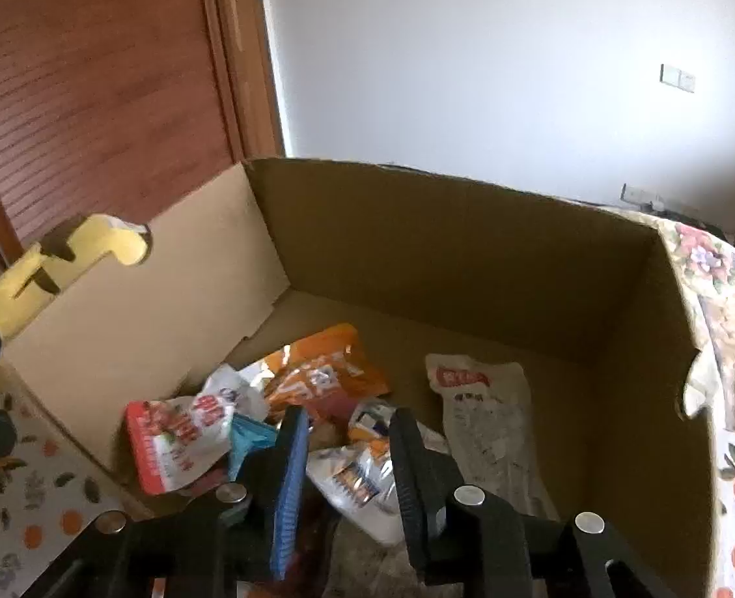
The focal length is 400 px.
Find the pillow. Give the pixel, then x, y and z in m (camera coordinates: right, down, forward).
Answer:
(53, 268), at (-0.493, -0.055, 0.488)

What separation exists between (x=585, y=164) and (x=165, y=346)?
186.9 cm

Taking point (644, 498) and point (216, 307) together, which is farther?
point (216, 307)

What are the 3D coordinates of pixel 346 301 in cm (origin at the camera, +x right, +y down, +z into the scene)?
(-1.8, 0.2, 34.1)

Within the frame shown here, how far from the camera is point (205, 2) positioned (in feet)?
2.50

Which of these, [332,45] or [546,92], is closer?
[546,92]

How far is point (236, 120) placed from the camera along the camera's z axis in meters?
1.01

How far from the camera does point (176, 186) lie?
2.926 feet

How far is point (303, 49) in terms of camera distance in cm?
174.6

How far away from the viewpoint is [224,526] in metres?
0.07

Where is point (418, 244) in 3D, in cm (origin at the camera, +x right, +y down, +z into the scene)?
(3.5, -3.8, 27.7)

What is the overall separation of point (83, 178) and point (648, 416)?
0.91 m

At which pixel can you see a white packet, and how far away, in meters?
(359, 469), 0.170 meters

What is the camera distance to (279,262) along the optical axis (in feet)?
1.12

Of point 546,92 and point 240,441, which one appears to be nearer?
point 240,441

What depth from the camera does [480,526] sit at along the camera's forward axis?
6.6cm

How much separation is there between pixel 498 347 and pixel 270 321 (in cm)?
18.5

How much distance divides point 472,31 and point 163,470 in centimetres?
184.3

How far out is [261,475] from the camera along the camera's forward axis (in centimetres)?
8.4
